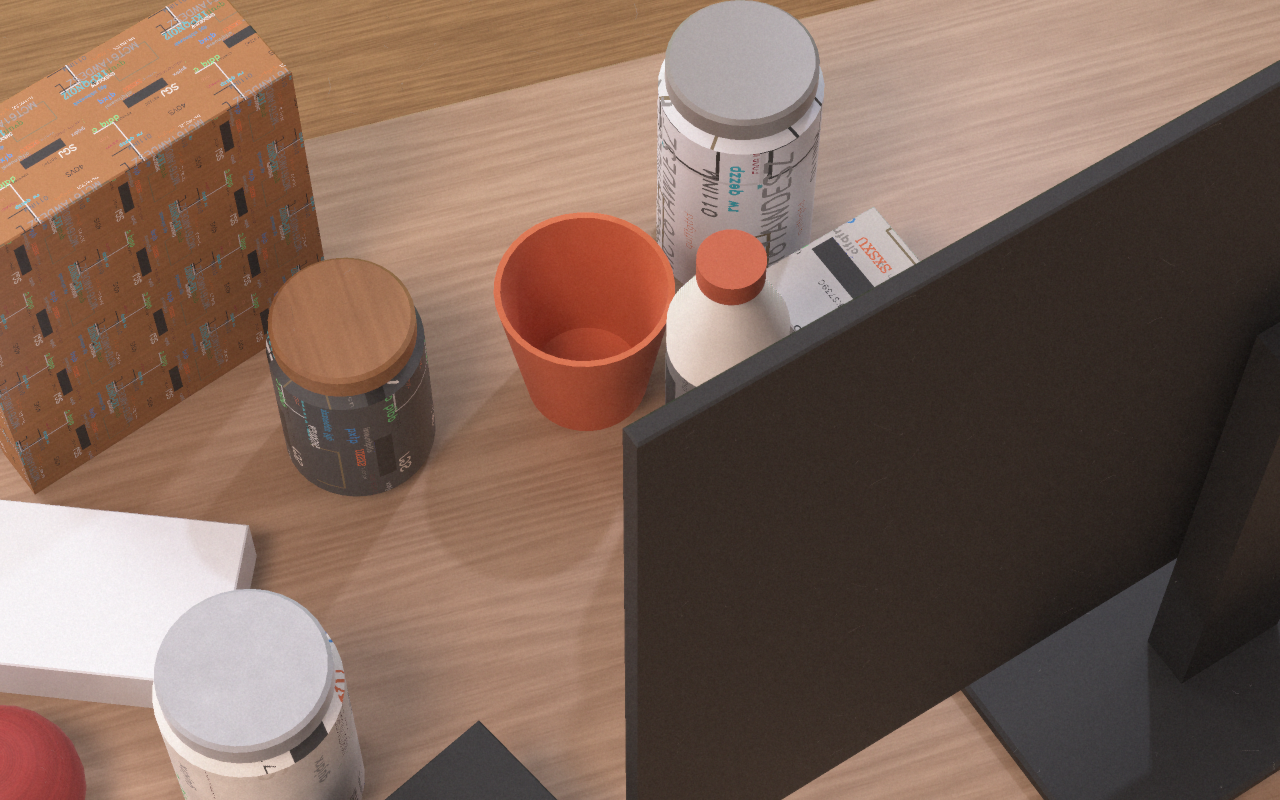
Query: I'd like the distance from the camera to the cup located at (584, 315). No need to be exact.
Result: ~1.4m
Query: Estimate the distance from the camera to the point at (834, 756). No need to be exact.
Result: ~1.2m
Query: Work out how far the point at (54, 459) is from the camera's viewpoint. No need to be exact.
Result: ~1.4m
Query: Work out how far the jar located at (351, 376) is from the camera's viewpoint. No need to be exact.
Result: ~1.3m
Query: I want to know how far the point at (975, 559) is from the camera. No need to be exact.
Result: ~1.1m
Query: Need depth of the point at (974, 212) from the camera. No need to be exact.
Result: ~1.5m
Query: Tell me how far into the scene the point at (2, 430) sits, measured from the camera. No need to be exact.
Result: ~1.3m
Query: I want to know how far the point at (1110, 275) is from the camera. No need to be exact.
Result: ~1.0m
